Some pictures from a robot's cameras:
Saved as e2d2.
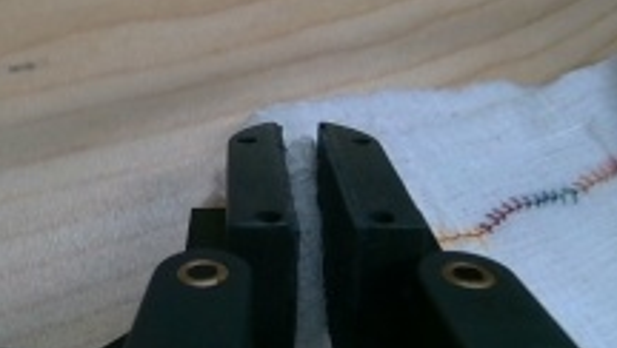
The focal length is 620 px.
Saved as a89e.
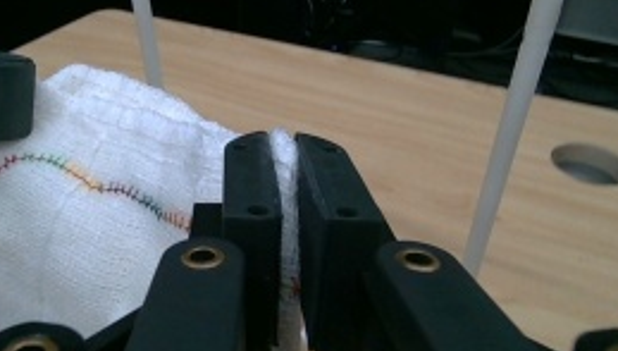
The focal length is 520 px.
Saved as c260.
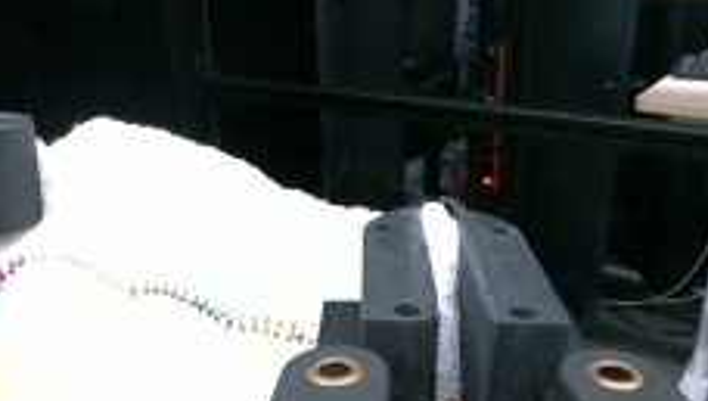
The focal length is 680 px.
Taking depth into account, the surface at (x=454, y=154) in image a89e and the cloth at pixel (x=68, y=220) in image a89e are 31.8cm apart.
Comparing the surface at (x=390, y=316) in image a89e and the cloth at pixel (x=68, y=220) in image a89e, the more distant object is the cloth at pixel (x=68, y=220) in image a89e.
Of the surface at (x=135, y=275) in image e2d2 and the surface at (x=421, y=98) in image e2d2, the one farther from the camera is the surface at (x=421, y=98) in image e2d2.
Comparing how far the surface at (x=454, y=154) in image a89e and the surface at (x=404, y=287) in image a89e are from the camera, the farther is the surface at (x=454, y=154) in image a89e.
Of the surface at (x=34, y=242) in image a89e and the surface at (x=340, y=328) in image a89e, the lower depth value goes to the surface at (x=340, y=328) in image a89e.
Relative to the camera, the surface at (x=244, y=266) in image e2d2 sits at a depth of 7.2cm.
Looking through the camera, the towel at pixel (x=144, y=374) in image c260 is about 13.7cm away.
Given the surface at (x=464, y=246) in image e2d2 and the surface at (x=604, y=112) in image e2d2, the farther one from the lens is the surface at (x=604, y=112) in image e2d2.
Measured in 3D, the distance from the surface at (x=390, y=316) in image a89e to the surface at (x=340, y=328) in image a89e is 1.5cm.
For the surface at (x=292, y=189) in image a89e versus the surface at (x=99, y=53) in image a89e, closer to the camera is the surface at (x=292, y=189) in image a89e.
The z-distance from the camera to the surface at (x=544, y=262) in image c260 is 183.9cm.
